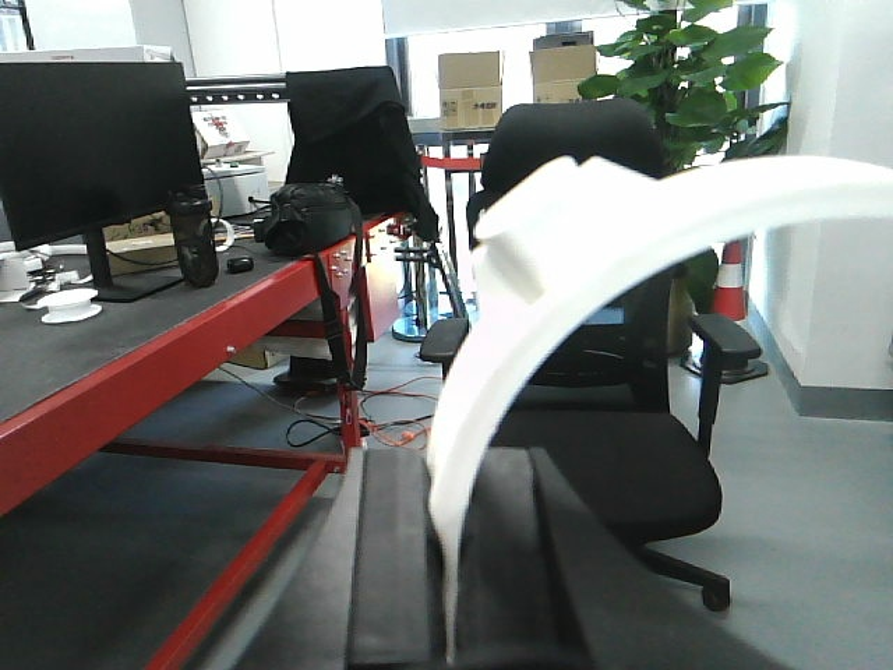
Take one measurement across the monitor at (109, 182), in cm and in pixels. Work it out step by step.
Real span ≈ 50.3 cm
Endpoints: (108, 62), (110, 299)
Span in pixels = √((110 - 108)² + (299 - 62)²) = 237 px
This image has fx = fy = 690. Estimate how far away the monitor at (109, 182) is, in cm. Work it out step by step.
Depth = focal length · real span / span in pixels = 690 · 50.3 / 237 = 146.4 cm
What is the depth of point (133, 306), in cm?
133.3
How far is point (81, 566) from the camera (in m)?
1.916
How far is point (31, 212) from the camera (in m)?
1.273
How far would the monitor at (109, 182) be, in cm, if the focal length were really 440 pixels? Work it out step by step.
Depth = focal length · real span / span in pixels = 440 · 50.3 / 237 = 93.4 cm
